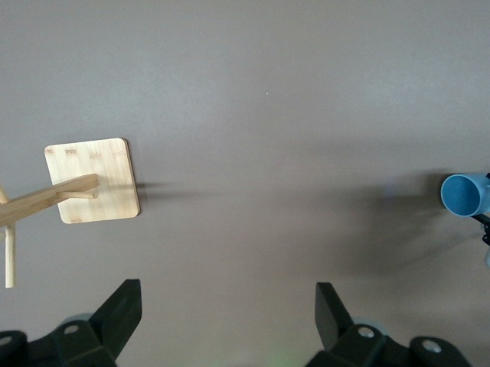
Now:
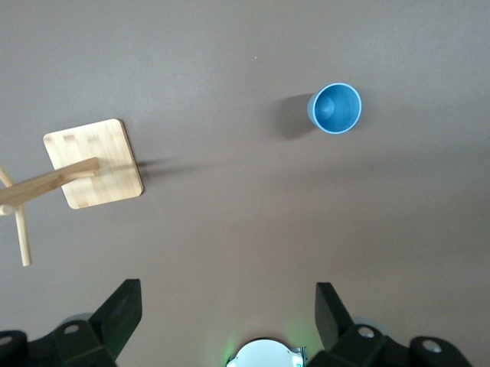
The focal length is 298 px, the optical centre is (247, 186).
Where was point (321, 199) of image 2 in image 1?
[319, 238]
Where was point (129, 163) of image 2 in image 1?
[129, 183]
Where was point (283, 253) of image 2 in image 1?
[275, 289]
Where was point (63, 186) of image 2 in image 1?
[58, 203]
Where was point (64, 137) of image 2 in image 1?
[66, 150]
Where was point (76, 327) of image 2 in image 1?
on the gripper
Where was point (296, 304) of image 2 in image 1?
[283, 343]
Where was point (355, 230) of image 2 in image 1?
[350, 272]
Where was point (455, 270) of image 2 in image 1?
[447, 322]
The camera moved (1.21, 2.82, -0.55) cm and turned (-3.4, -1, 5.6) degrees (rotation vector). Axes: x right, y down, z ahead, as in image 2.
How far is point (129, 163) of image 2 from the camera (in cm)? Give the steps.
In image 1: (129, 183)
Lens distortion: small
Corrected for the turn = (129, 183) rotated by (3.4, 1, -5.6) degrees = (134, 177)
Shift in y = 177 - 163 = 14 px
Pixels from centre = 177 - 186 = -9 px
Depth = (focal length × move down - pixels from centre × move ahead) / shift = (298 × 2.82 - (-9) × (-0.55)) / 14 = (840.36 - 4.95) / 14 = 835.41 / 14 = 59.7 cm
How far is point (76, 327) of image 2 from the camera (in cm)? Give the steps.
In image 1: it moves with the camera, so can't triangulate
Depth by eye ≈ 10.5 cm
